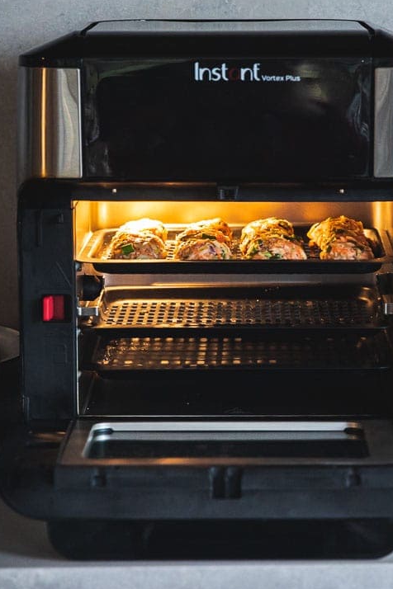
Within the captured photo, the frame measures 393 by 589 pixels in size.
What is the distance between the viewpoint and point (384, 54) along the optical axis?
3.62 ft

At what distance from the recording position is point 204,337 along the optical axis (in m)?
1.30

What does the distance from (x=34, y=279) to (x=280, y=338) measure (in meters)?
0.30

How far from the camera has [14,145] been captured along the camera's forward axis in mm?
1545

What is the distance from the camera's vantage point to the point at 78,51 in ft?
3.69

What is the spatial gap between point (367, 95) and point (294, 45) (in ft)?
0.29

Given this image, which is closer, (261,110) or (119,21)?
(261,110)

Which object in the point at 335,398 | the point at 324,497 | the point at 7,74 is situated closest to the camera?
the point at 324,497

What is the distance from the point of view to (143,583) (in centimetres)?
101

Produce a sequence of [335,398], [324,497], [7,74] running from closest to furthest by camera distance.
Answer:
1. [324,497]
2. [335,398]
3. [7,74]

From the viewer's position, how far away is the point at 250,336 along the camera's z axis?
1.27 meters

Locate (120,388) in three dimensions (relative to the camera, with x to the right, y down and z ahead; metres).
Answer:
(-0.08, 0.10, 1.25)

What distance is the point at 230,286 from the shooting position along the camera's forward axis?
4.37 feet

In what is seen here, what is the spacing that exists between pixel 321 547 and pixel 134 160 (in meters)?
0.41

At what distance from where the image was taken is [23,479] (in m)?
1.03

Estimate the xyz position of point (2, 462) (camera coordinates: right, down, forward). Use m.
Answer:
(-0.18, 0.15, 1.07)

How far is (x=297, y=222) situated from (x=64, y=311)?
37 cm

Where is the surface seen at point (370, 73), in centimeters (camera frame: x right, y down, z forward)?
(17, -21, 110)

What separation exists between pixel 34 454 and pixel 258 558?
228 millimetres

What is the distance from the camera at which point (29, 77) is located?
3.73 feet

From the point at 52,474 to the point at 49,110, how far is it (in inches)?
13.9

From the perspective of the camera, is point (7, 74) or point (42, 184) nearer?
point (42, 184)
